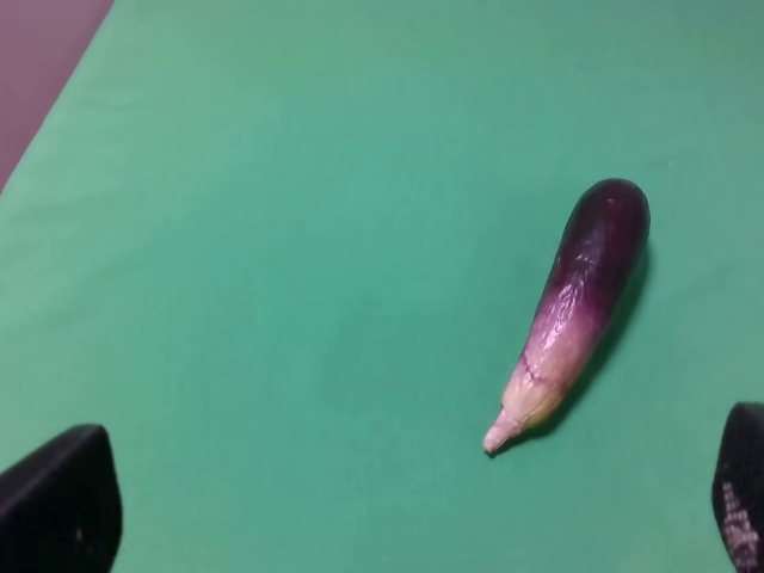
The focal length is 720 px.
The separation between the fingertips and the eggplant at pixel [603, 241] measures 27.3 centimetres.
